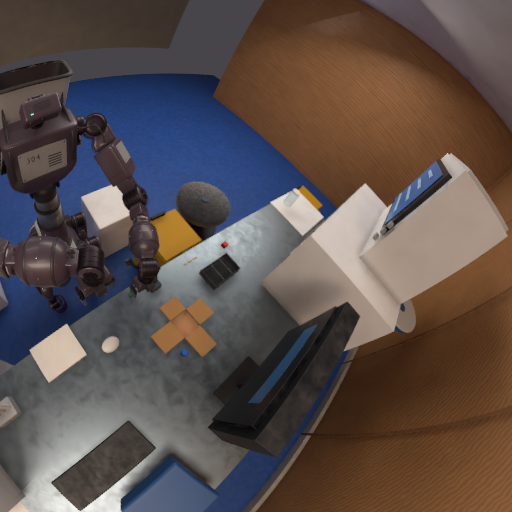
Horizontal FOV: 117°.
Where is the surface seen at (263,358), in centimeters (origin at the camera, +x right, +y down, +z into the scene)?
(3.8, 52.0, 119.7)

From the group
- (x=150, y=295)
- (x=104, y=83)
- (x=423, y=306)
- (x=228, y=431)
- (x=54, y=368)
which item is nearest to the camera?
(x=228, y=431)

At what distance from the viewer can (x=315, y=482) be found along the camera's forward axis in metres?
1.158

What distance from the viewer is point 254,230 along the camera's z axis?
1649mm

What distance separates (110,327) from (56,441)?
1.877ft

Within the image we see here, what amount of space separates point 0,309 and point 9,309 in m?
0.080

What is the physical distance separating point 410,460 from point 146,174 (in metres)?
3.286

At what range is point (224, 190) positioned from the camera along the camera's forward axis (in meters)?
2.922

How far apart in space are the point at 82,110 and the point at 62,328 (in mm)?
3347

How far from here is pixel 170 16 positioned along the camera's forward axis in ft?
13.979

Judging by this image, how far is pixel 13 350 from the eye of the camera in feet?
3.526

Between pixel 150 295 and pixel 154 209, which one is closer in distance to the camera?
pixel 150 295

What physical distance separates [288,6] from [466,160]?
11.877ft

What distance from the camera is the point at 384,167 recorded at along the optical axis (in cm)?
322.2

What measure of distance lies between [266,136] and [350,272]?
377.8 centimetres

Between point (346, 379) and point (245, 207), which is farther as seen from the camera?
point (245, 207)

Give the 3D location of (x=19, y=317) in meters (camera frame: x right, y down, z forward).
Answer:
(-1.730, 0.450, 1.209)

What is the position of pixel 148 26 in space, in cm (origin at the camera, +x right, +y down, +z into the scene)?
(-281.9, -601.9, 415.3)

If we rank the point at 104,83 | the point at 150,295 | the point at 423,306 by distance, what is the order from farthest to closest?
the point at 104,83 > the point at 423,306 > the point at 150,295

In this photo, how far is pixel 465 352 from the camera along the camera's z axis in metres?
1.141

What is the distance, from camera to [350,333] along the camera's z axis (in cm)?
78.5

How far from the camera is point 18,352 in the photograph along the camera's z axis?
1.092m

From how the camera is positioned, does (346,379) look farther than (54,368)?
Yes
